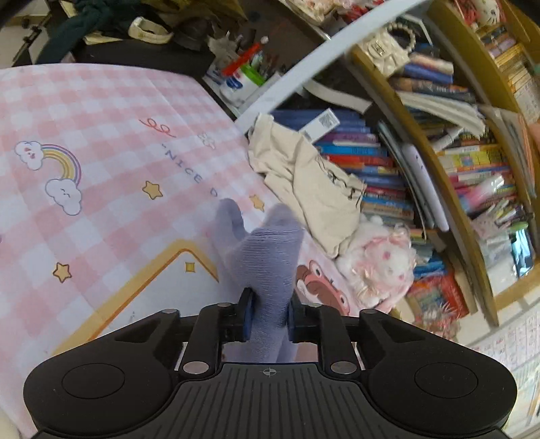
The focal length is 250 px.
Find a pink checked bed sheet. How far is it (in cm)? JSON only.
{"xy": [118, 163], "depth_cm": 23.5}
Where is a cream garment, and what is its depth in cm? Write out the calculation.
Location: (325, 197)
Edges: (257, 118), (355, 230)
Size in pixels = sqrt((355 - 257)**2 + (230 - 118)**2) = 149 px
Real size ~ 32.0 cm
Distance from the camera = focal length * real size / size in pixels = 250 * 32.0 / 149 = 53.7 cm
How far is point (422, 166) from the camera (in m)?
0.447
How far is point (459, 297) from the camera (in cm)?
61.8
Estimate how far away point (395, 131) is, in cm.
52.7
